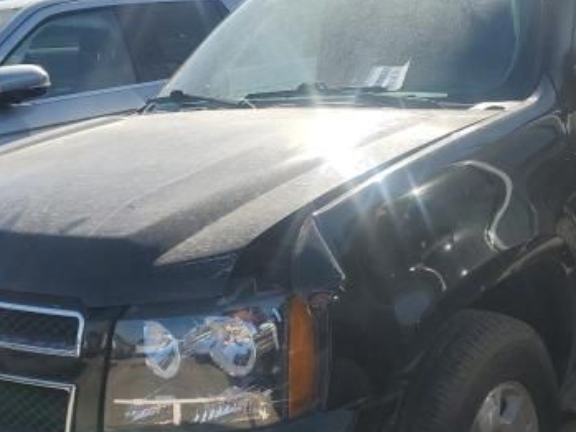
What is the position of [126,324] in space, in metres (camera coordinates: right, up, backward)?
(-0.36, -0.24, -2.03)

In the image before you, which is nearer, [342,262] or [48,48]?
[342,262]

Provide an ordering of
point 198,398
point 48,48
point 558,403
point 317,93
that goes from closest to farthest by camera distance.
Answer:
point 198,398 < point 558,403 < point 317,93 < point 48,48

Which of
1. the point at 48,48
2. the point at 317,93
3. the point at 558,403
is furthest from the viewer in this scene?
the point at 48,48

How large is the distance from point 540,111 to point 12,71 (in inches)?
120

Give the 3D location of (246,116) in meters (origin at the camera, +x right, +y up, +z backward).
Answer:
(-0.14, 0.34, -3.14)

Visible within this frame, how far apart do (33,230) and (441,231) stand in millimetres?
1014

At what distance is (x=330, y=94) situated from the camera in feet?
10.5

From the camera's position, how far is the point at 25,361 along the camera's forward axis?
6.98 ft

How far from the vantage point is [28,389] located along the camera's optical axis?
2.15m

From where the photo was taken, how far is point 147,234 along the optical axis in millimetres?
2125

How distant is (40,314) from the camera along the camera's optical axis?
2.10 m

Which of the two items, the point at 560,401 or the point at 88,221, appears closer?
the point at 88,221

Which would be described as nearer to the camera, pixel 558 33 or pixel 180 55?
pixel 558 33

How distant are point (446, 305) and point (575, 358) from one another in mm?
922

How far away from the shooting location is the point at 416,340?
2182mm

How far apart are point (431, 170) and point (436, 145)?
13cm

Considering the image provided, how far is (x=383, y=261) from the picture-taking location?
2.14m

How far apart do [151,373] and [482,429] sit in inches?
37.2

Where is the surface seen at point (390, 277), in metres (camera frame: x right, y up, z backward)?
(0.24, -0.15, -2.14)

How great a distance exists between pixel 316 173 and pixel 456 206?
0.38 m

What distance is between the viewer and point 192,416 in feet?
6.55

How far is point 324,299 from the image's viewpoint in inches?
79.8
